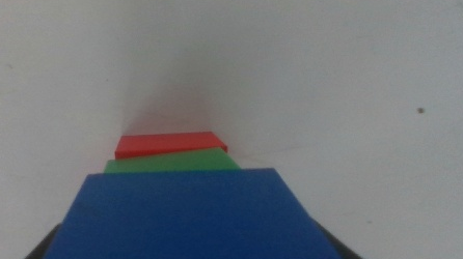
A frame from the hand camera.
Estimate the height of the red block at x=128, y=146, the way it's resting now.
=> I'd say 1.6 cm.
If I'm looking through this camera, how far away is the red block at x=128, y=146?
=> It's 24.6 cm away.
